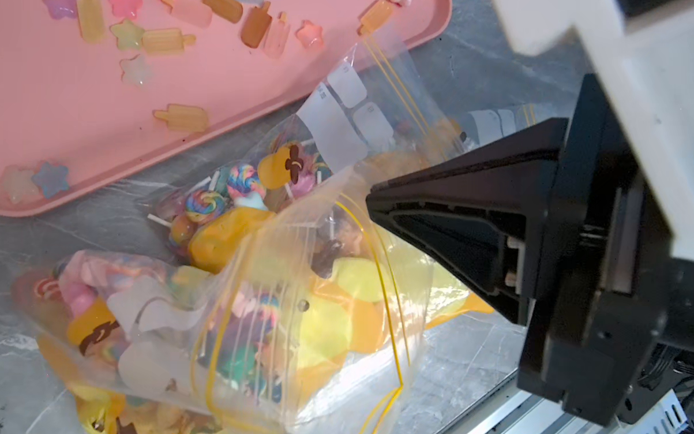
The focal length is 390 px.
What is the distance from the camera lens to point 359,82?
10.74 inches

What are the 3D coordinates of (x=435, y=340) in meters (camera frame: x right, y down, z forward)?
(0.067, 0.092, 0.316)

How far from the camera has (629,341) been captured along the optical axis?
0.115 metres

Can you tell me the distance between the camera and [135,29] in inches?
10.01

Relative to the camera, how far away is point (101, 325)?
0.176 metres

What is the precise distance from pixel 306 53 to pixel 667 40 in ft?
0.832

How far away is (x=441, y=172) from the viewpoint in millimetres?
173

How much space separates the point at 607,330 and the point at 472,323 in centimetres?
22.4

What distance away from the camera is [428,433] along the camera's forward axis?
0.997 feet

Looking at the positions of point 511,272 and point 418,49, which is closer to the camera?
point 511,272

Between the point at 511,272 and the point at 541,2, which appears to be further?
the point at 511,272

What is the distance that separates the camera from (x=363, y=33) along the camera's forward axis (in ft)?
1.061

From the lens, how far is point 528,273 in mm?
151

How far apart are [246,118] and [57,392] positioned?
20.8 centimetres

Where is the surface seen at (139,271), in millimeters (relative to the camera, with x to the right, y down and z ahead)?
(-107, 26, 184)

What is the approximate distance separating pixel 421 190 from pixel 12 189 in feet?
0.771

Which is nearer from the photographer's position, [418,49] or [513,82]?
[418,49]

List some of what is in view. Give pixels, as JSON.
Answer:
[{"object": "bag", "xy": [273, 330]}]
